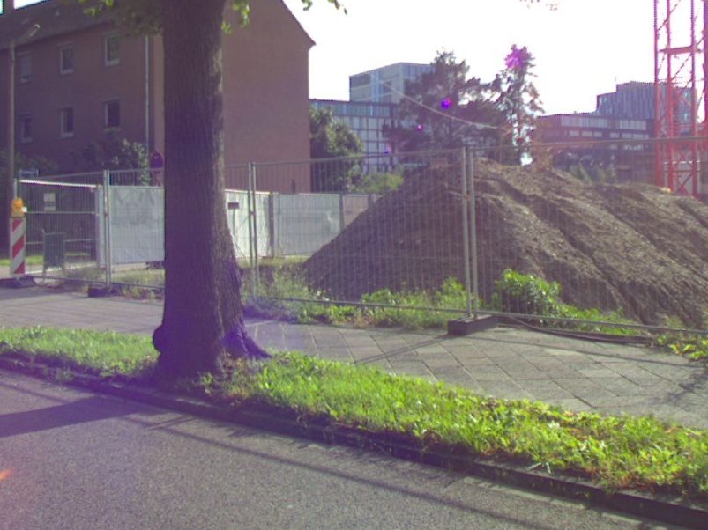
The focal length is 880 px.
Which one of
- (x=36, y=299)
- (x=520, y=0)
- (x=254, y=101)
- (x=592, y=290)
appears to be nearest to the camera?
(x=520, y=0)

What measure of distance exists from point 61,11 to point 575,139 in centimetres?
3870

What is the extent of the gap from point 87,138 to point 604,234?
2630 centimetres

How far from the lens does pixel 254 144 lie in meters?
38.4

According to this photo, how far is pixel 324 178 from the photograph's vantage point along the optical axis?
10.9 m

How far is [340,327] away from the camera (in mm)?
10258

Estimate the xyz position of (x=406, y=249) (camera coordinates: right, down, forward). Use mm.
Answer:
(960, -295, 16444)

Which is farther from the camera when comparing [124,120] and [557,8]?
[124,120]

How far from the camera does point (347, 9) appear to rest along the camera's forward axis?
8.83 meters

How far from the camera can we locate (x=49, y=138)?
127 feet

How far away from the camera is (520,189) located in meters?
17.7

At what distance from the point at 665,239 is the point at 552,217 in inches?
98.4

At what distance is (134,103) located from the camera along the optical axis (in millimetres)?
34785

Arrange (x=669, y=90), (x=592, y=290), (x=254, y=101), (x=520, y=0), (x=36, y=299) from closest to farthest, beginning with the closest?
1. (x=520, y=0)
2. (x=36, y=299)
3. (x=592, y=290)
4. (x=254, y=101)
5. (x=669, y=90)

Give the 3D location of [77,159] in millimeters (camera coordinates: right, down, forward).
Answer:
(-10073, -3724, 31361)

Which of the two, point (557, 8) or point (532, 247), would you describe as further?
point (532, 247)

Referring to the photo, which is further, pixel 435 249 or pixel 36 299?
pixel 435 249

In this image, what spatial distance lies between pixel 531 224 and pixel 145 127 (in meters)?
21.8

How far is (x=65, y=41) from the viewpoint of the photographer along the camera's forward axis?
37.7 metres

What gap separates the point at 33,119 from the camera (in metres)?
39.5

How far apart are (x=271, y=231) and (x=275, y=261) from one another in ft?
2.94

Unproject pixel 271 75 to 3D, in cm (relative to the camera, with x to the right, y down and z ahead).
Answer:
(-376, -839, 3925)

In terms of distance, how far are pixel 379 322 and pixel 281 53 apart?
102 feet
